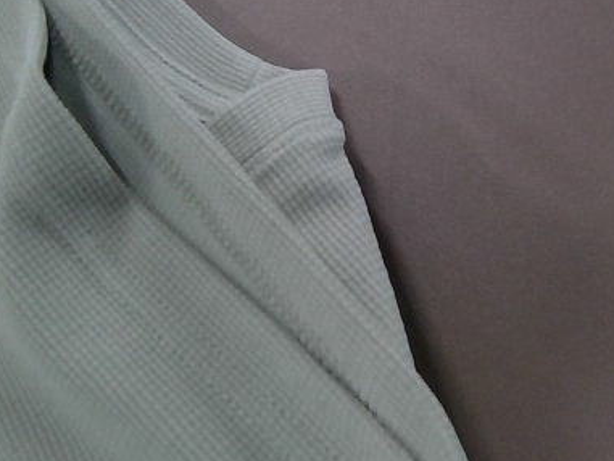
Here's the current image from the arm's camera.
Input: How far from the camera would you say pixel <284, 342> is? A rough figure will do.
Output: 20 centimeters from the camera.
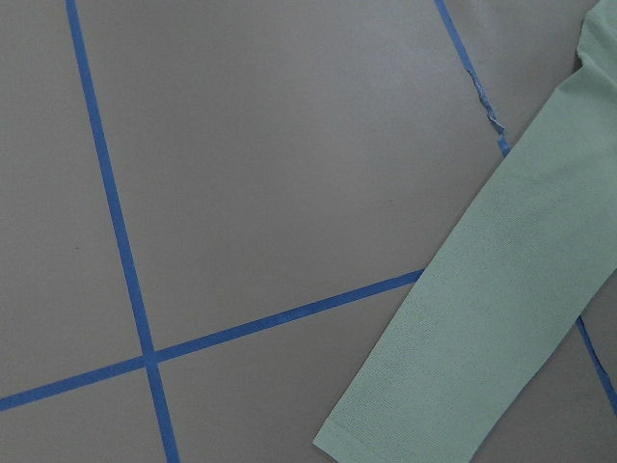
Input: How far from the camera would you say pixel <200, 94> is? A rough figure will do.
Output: 46 centimeters from the camera.
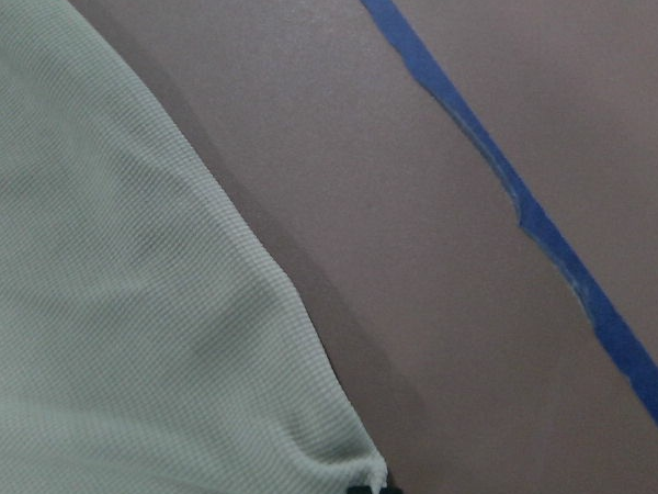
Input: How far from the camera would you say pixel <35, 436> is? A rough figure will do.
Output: 19 centimeters from the camera.
